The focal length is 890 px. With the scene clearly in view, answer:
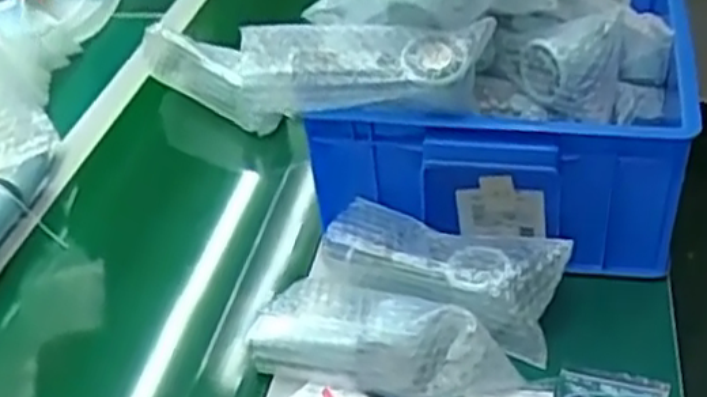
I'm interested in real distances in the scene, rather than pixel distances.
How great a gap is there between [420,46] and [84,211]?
713mm

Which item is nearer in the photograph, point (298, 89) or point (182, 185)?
point (298, 89)

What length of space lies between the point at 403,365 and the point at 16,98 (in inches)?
19.37

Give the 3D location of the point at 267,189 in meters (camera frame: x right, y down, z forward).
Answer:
(-0.107, -0.010, 1.148)

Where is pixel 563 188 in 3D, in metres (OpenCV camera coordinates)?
(0.181, -0.009, 0.758)

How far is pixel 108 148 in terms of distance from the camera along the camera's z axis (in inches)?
48.54

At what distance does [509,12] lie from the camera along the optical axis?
2.587ft

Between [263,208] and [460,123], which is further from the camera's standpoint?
[263,208]

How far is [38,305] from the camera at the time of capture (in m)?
0.993

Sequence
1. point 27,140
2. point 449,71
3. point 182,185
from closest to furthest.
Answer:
point 449,71, point 27,140, point 182,185

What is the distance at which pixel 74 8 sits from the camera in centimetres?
138.2

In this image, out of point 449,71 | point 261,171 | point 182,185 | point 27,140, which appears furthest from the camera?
point 182,185

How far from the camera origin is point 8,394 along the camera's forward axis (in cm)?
97.4

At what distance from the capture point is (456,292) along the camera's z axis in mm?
738

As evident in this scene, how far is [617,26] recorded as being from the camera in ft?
2.460

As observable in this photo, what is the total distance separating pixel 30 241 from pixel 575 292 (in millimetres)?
555

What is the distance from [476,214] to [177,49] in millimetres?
485

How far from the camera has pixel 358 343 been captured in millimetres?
699

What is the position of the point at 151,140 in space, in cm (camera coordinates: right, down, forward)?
(-25.9, -7.3, 121.1)

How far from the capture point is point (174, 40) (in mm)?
1113

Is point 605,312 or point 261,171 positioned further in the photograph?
point 261,171

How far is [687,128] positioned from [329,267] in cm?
32.4

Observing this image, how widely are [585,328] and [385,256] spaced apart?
217 mm
